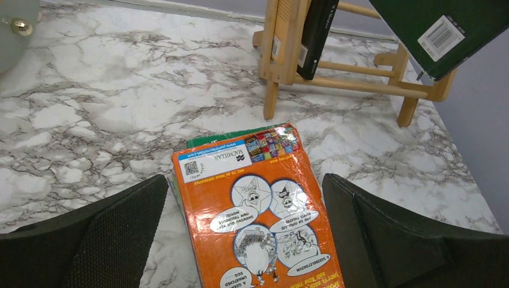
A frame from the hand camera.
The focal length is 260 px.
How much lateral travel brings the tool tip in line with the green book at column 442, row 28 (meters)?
Right: 0.200 meters.
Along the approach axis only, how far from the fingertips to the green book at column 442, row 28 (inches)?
7.1 inches.
